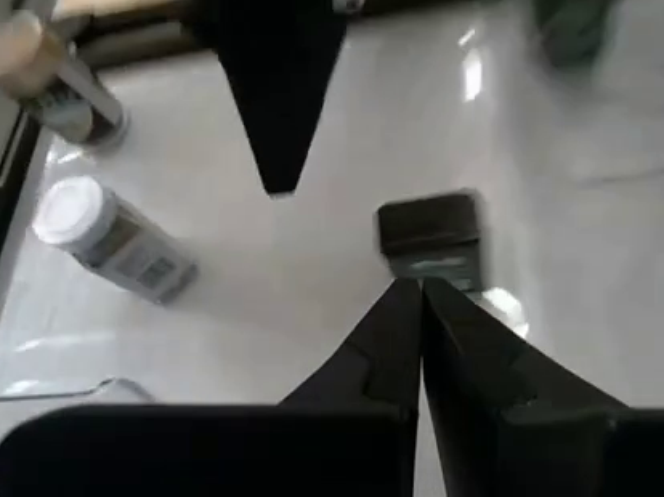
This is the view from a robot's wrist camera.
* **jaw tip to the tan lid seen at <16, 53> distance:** 41.1 centimetres.
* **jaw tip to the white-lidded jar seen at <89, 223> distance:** 26.1 centimetres.
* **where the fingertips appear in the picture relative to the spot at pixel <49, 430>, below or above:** Above.
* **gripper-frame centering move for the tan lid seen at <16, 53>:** 27.7 centimetres left, 3.6 centimetres up.
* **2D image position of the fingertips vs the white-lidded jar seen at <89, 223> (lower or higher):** Lower.
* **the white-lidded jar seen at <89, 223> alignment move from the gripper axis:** 17.7 centimetres left, 5.3 centimetres down.
